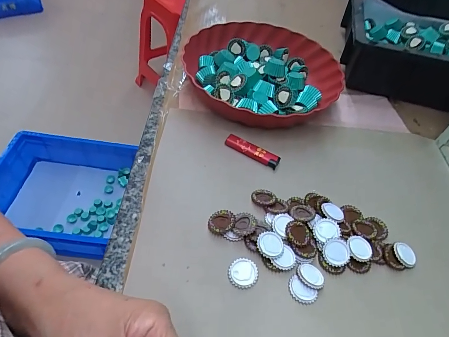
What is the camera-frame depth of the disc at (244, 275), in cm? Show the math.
Opposite edges: (227, 273), (258, 273)
Actual size across the view ~ 3.0 cm
Apparent size = 258 - 227 = 31 px
Focal length ~ 310 px
Distance = focal length * actual size / apparent size = 310 * 3.0 / 31 = 30.0 cm
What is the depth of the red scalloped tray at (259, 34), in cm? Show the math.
Opposite edges: (184, 64), (344, 86)
Actual size across the view ~ 25.7 cm
Apparent size = sqrt((344 - 184)**2 + (86 - 64)**2) = 162 px
Distance = focal length * actual size / apparent size = 310 * 25.7 / 162 = 49.2 cm
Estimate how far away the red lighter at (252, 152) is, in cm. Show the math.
Opposite edges: (226, 138), (278, 164)
Actual size across the view ~ 7.6 cm
Apparent size = sqrt((278 - 226)**2 + (164 - 138)**2) = 58 px
Distance = focal length * actual size / apparent size = 310 * 7.6 / 58 = 40.6 cm
